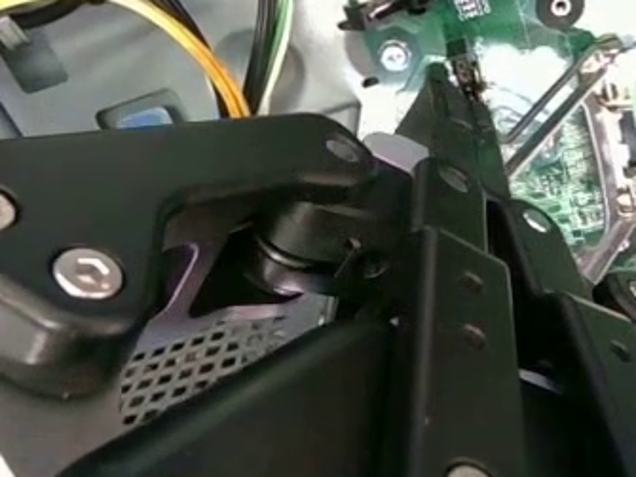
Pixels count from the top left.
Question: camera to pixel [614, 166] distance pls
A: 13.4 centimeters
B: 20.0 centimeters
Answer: B

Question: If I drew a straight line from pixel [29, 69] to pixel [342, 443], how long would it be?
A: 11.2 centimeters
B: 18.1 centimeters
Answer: B

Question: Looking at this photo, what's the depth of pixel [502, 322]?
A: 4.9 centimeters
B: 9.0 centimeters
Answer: B

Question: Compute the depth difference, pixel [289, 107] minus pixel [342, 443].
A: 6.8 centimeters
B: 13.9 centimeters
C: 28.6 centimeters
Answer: B

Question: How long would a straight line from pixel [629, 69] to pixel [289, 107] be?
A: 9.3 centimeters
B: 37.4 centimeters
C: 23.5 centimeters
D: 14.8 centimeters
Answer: A

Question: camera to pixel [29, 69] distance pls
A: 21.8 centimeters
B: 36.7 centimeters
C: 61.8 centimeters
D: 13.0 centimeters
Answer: A

